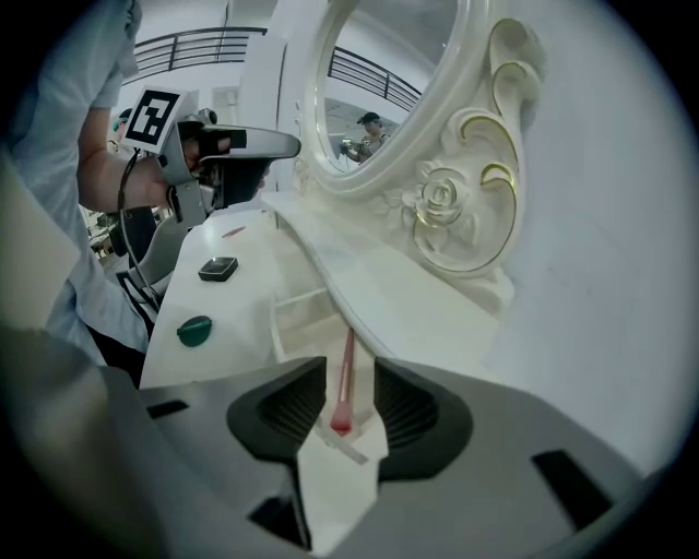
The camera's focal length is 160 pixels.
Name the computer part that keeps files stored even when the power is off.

The hard drive or SSD

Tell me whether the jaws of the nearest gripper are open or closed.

Open

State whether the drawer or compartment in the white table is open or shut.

Open

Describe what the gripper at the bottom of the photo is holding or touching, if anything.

It doesn't appear to be firmly holding anything, though a pinkish-red brush-like object lies between its jaws.

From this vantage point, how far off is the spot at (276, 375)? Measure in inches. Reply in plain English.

The camera sees the spot at (276, 375) at a depth of 3.0 inches.

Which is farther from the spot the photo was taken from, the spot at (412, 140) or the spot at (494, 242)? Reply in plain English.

Between the spot at (412, 140) and the spot at (494, 242), the object deeper in the scene is the spot at (412, 140).

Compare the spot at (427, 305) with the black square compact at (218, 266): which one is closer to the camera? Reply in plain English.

In the comparison between the spot at (427, 305) and the black square compact at (218, 266), the closer to the camera is the spot at (427, 305).

